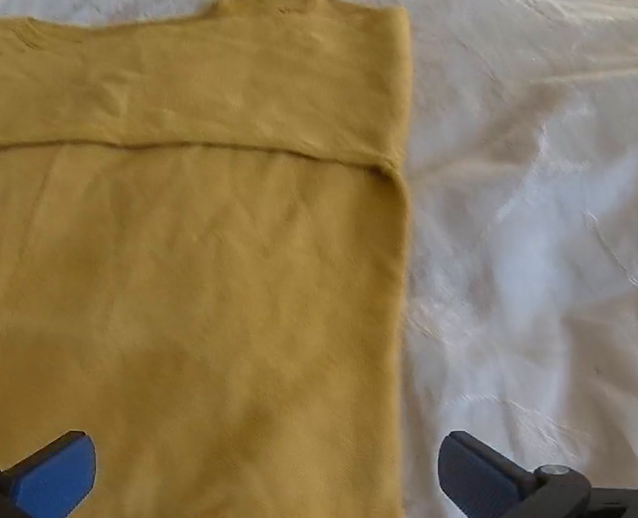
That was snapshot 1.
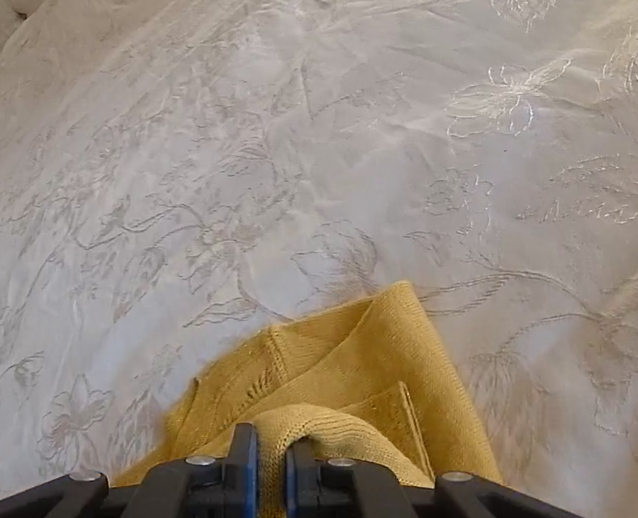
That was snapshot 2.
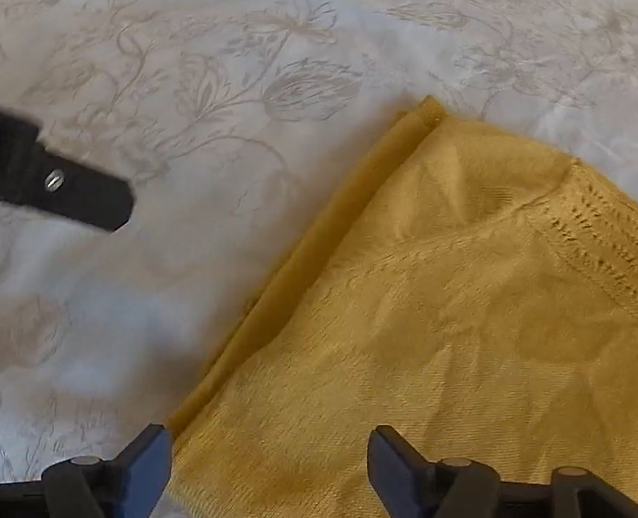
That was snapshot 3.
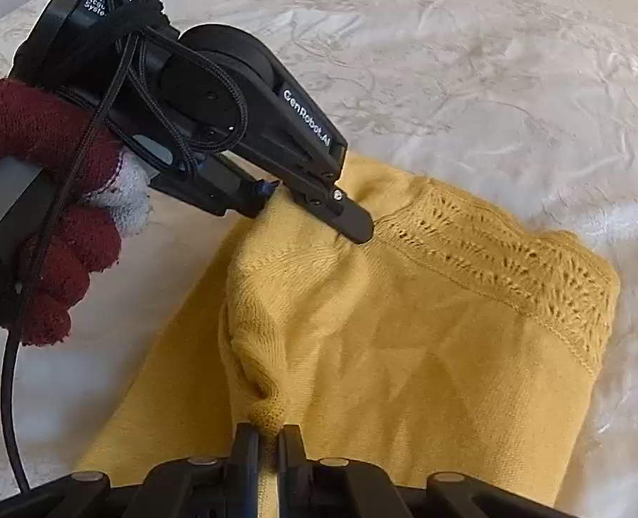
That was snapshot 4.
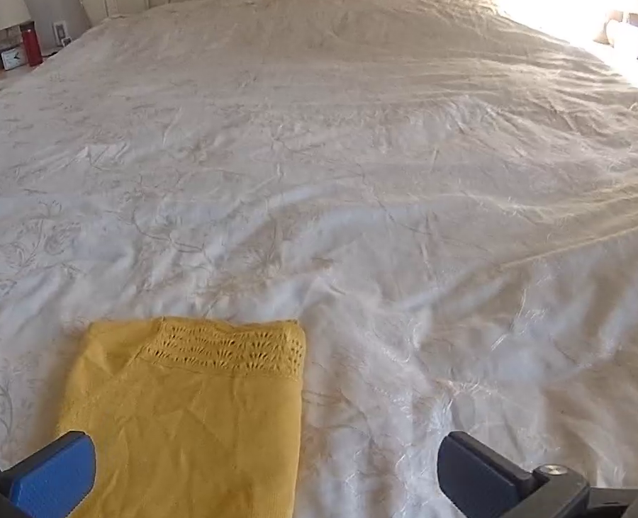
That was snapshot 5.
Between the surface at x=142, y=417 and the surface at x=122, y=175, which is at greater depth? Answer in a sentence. For the surface at x=142, y=417 versus the surface at x=122, y=175, the deeper object is the surface at x=122, y=175.
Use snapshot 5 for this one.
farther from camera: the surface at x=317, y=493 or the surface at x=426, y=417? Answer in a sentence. Of the surface at x=317, y=493 and the surface at x=426, y=417, the more remote from the camera is the surface at x=426, y=417.
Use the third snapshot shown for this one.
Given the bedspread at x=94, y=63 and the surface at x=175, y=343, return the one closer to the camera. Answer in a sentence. Between the bedspread at x=94, y=63 and the surface at x=175, y=343, the one closer to the camera is the surface at x=175, y=343.
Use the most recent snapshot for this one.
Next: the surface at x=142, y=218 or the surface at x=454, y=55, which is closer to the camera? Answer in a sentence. Of the surface at x=454, y=55 and the surface at x=142, y=218, the one nearer the lens is the surface at x=142, y=218.
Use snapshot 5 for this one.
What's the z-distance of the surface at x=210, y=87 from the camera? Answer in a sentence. The distance from the camera to the surface at x=210, y=87 is 1102 mm.
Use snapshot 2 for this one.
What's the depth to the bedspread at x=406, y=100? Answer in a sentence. The depth at the bedspread at x=406, y=100 is 298 mm.
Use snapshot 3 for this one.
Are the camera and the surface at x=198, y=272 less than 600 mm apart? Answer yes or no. Yes
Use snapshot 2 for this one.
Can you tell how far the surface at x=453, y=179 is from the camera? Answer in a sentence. The range from the camera to the surface at x=453, y=179 is 245 mm.
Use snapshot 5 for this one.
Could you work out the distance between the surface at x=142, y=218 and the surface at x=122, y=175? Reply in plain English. Straight-line distance, the surface at x=142, y=218 to the surface at x=122, y=175: 150 mm.
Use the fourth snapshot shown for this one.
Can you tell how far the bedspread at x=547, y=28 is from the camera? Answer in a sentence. From where the picture was taken, the bedspread at x=547, y=28 is about 498 mm away.
